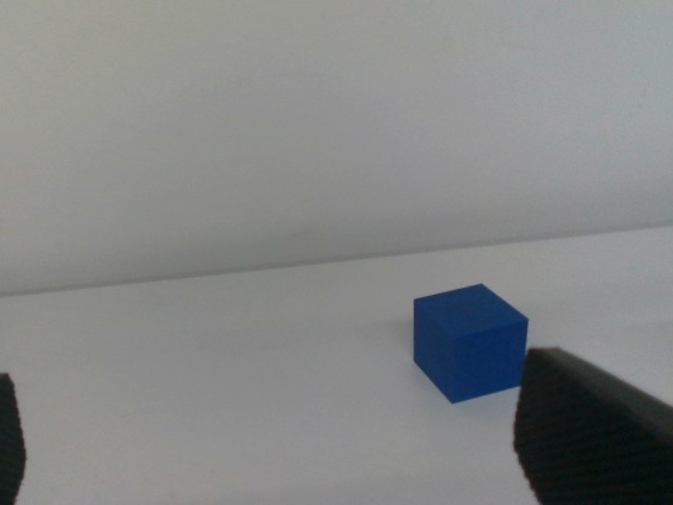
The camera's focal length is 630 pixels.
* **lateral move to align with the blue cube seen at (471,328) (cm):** right: 13.6
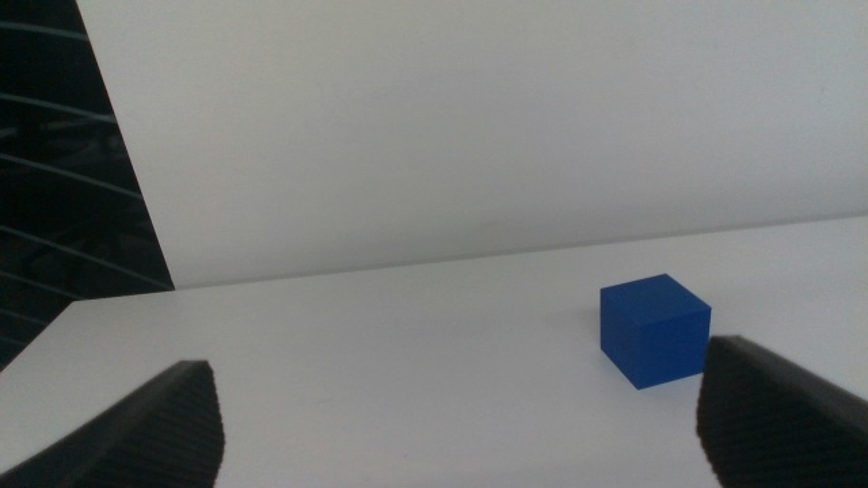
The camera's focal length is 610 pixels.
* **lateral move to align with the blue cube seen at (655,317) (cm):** right: 13.6
